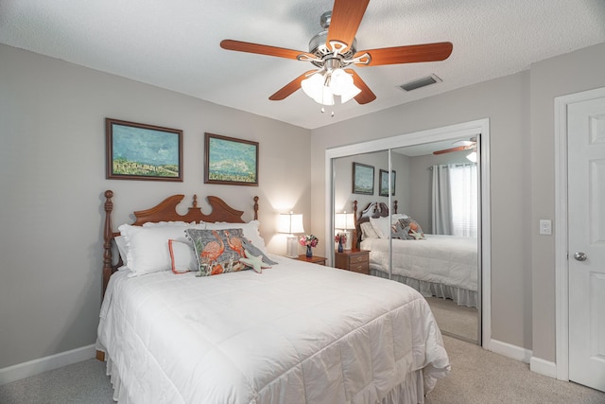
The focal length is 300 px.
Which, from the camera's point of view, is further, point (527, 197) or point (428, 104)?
point (428, 104)

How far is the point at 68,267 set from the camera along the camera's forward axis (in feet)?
8.04

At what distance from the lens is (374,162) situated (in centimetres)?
367

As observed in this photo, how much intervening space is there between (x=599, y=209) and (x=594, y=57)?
111 centimetres

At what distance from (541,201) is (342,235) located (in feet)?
7.15

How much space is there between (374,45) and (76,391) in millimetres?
3241

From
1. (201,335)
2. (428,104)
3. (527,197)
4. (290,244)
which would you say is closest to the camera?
(201,335)

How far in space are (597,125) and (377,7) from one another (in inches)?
72.7

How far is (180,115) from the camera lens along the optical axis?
3.10 m

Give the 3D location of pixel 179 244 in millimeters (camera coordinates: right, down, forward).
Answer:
(-1028, 354, 2471)

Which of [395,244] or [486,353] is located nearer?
[486,353]

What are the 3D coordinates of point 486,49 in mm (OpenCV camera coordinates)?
(1384, -1146, 2232)

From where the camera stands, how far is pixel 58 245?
7.88ft

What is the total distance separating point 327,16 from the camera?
5.82 ft

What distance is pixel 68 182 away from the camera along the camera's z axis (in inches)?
96.4

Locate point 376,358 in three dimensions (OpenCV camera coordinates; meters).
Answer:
(0.39, 0.83, 1.58)

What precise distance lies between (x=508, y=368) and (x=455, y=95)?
249 centimetres

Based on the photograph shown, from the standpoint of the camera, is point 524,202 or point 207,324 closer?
point 207,324

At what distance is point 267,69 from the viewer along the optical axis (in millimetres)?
2521

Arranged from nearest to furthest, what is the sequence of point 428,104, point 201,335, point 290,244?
point 201,335 → point 428,104 → point 290,244

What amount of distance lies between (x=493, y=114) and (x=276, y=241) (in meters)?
2.77

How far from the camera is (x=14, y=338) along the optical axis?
223 cm

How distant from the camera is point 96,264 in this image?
8.46 ft
